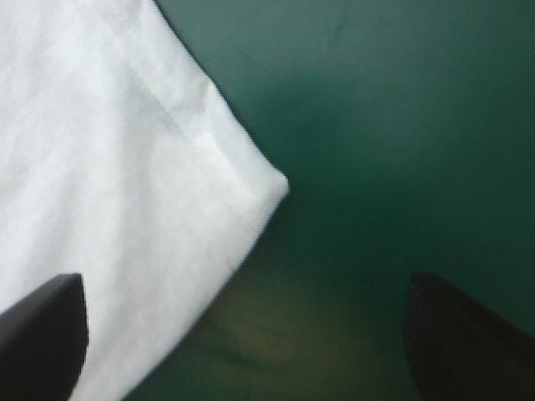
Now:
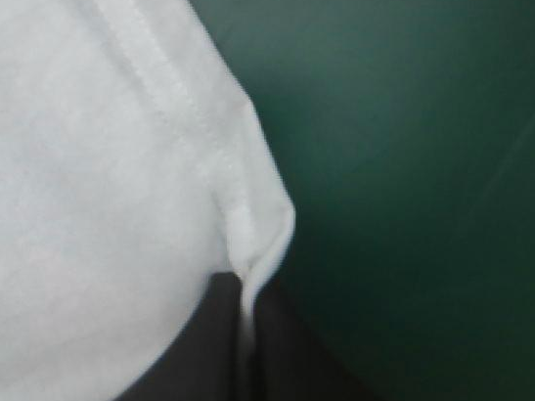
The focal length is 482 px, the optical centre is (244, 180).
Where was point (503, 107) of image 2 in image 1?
out of view
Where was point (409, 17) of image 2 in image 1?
out of view
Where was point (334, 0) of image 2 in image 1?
out of view
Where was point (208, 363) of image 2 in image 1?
on the gripper
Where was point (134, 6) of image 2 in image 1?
out of view
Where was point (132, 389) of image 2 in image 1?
on the gripper
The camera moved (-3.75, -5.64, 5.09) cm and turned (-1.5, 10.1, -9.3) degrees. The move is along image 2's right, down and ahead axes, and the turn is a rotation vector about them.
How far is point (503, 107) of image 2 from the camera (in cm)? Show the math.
Same point in image 1: out of view, so can't triangulate
Depth by eye ≈ 10.8 cm
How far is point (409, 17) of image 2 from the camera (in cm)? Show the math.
Same point in image 1: out of view, so can't triangulate
Depth by eye ≈ 10.3 cm
